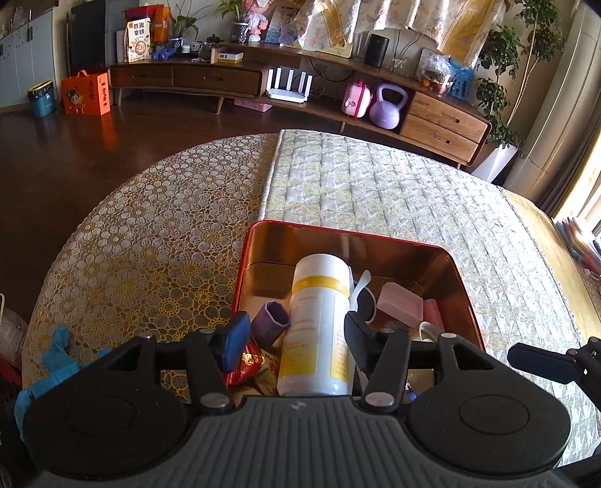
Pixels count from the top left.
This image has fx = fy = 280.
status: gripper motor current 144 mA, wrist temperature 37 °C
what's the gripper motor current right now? the gripper motor current is 144 mA.
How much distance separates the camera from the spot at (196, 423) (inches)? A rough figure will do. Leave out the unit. 2
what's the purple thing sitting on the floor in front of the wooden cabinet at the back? a kettlebell
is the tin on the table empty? no, it has a white bottle and other small things in it.
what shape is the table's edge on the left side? rounded, curved
